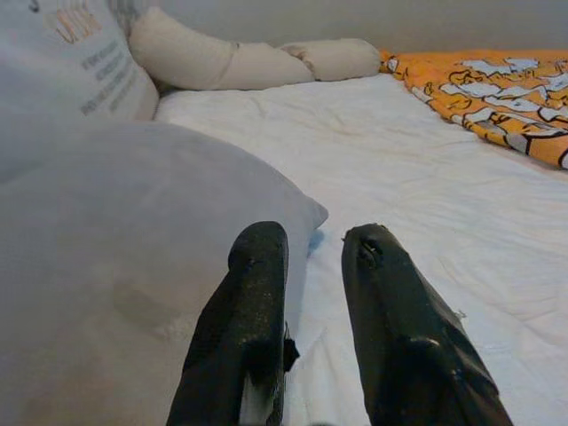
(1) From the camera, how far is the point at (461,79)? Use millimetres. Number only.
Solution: 1007
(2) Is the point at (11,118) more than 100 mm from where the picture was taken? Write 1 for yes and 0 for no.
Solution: 1
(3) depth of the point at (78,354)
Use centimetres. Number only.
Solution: 13.1
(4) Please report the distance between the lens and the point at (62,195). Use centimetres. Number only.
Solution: 19.1
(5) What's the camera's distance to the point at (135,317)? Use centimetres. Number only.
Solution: 15.1
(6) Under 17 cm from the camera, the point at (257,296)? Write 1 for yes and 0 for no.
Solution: 1
